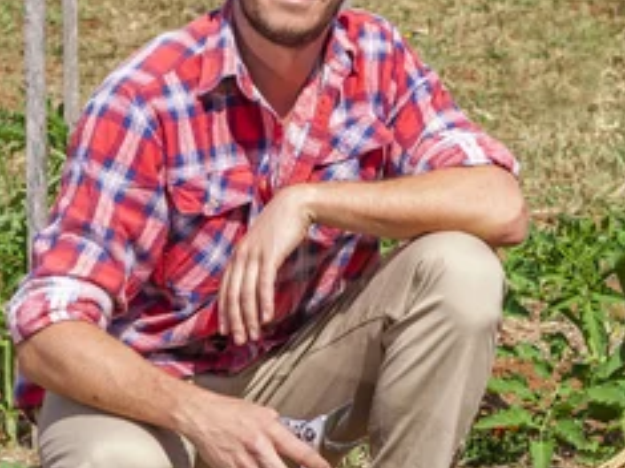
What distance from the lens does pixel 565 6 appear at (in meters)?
8.79

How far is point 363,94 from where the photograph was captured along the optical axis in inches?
146

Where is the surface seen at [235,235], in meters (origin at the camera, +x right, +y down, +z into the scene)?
(-0.13, 0.00, 3.65)

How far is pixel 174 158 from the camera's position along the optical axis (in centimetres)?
357

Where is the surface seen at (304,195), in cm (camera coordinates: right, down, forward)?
(-1, -6, 346)

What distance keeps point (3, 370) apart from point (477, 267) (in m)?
1.38

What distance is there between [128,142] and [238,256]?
0.28 m

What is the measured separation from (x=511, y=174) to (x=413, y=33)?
483 centimetres

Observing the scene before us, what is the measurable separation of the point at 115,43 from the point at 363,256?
4756 mm

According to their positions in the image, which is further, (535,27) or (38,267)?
(535,27)

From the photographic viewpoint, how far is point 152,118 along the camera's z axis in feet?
11.6

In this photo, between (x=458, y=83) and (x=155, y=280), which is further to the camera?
(x=458, y=83)

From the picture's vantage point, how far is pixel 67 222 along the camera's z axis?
350cm

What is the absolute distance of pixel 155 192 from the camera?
3.55 m

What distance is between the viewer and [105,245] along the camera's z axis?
3.50 metres

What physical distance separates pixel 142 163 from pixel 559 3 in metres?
5.50

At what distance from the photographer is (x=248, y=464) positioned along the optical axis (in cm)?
323

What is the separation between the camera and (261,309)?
340 cm

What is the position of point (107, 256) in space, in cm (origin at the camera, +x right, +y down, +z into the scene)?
(-33, 4, 350)

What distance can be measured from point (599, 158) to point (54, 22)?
2.75 meters

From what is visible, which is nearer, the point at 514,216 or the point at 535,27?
the point at 514,216
